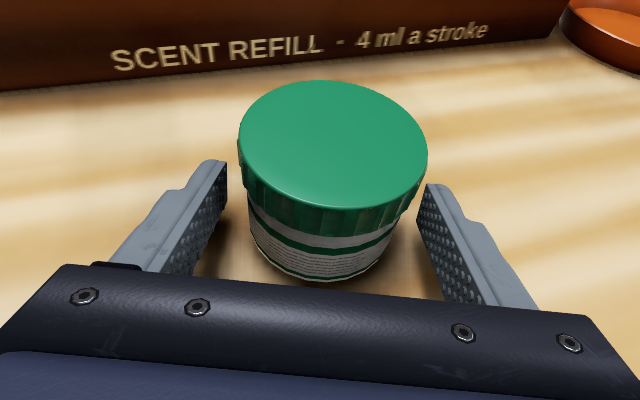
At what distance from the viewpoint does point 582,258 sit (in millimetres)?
180

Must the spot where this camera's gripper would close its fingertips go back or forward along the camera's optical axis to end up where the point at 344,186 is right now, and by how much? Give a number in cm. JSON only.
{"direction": "back", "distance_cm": 4.4}

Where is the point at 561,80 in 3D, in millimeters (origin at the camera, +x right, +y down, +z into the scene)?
(184, -91, 284)

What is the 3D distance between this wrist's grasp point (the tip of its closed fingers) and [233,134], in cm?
7.7

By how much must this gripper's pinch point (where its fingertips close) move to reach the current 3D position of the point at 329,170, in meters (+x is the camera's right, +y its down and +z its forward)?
(0.001, -0.006, -0.040)

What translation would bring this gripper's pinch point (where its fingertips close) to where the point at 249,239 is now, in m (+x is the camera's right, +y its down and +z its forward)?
(-0.034, 0.021, 0.004)

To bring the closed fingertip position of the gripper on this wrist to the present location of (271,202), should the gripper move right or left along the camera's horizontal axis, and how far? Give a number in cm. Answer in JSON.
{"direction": "left", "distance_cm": 1.8}

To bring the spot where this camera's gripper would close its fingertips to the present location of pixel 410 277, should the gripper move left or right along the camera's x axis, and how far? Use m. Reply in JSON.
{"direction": "right", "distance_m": 0.038}

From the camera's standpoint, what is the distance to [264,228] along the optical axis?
5.60 inches

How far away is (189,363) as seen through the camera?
0.200 feet

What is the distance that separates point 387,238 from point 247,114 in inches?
2.86

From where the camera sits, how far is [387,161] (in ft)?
0.424

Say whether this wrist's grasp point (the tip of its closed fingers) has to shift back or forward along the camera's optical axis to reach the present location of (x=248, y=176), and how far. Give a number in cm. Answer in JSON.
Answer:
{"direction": "back", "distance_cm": 4.0}

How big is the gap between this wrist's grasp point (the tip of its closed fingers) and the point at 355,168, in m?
0.040

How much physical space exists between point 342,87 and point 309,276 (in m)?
0.079

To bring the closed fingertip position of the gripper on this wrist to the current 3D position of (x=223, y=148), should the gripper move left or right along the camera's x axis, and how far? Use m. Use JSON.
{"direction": "left", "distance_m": 0.055}

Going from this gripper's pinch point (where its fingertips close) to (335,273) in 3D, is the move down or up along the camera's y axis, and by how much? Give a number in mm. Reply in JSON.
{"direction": "down", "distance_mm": 33}

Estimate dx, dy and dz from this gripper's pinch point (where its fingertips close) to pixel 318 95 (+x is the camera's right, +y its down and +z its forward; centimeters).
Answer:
(-0.3, -3.8, -1.4)

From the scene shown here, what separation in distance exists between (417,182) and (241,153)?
6.0cm

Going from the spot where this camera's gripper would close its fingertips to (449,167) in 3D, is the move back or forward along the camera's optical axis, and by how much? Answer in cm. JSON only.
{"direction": "forward", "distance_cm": 4.7}
